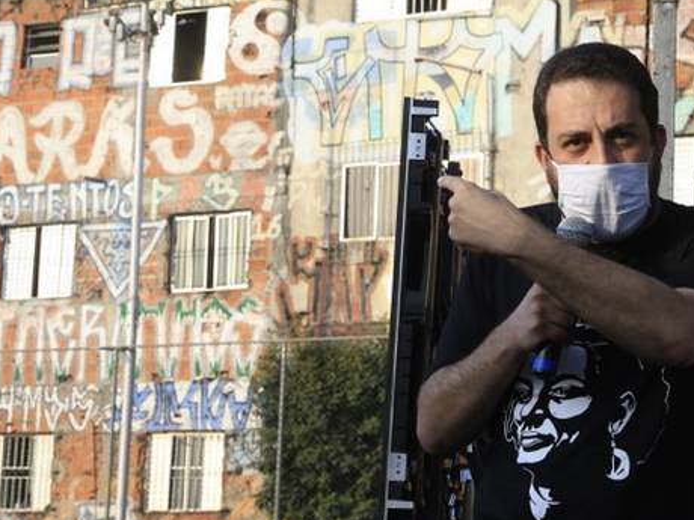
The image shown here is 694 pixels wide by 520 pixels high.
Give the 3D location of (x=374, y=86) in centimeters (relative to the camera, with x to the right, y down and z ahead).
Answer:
(44, -272, 3831)

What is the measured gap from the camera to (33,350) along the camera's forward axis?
40.1 m

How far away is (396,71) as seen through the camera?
38.2m

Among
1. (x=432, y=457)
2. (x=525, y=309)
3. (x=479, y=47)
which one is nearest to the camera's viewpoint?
(x=525, y=309)

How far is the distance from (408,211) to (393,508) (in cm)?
69

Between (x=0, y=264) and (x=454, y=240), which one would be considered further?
(x=0, y=264)

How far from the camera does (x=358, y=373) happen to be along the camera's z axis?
36.2m

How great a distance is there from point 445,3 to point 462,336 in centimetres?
3427

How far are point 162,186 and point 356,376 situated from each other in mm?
5805

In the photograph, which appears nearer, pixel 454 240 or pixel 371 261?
pixel 454 240

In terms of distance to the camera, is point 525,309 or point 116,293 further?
point 116,293

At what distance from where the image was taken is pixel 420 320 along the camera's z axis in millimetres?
5649

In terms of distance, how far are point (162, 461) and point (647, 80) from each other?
3463 centimetres

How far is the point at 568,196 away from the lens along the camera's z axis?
4.19 meters

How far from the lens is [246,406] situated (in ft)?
124

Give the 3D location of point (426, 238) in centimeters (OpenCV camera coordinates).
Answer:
(19, -5, 579)

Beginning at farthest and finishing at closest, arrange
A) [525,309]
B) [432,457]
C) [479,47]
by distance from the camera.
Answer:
[479,47], [432,457], [525,309]

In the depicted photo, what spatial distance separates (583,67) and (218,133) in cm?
3558

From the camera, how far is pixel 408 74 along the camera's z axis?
3812cm

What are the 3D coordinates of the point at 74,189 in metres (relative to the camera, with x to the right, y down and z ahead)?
(-4.52, -1.18, 40.55)

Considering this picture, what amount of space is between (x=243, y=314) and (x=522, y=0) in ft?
21.8

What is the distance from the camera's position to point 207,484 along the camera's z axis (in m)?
38.0

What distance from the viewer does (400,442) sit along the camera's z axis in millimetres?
5597
